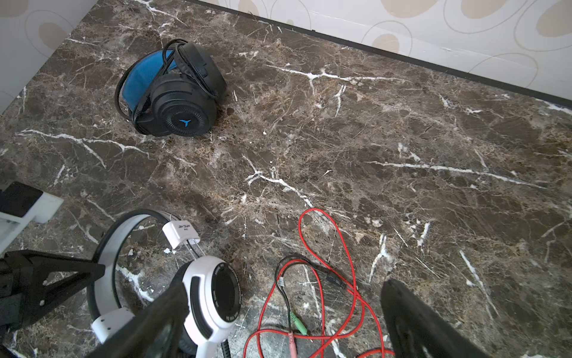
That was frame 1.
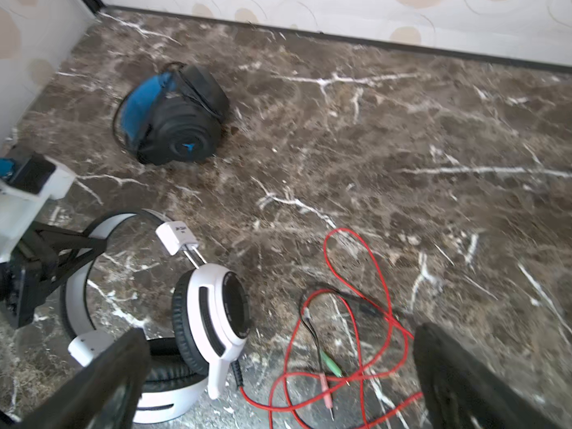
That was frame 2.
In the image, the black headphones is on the left.
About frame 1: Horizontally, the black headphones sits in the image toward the left.
